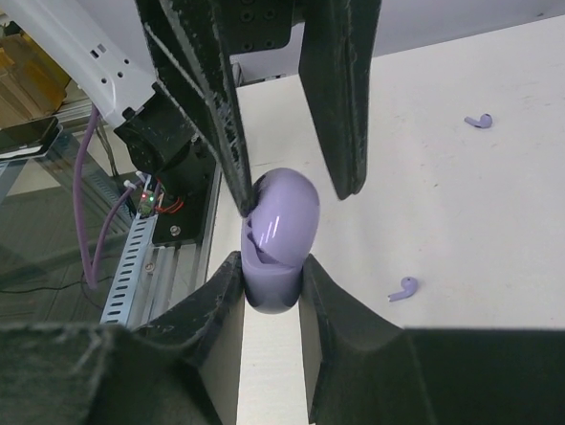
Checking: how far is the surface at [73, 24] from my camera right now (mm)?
364 millimetres

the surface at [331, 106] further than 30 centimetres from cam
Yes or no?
no

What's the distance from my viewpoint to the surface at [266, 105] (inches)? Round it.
24 inches

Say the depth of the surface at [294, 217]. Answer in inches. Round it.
5 inches

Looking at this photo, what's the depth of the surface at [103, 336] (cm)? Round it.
3 centimetres

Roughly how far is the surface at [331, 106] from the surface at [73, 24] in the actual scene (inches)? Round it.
14 inches

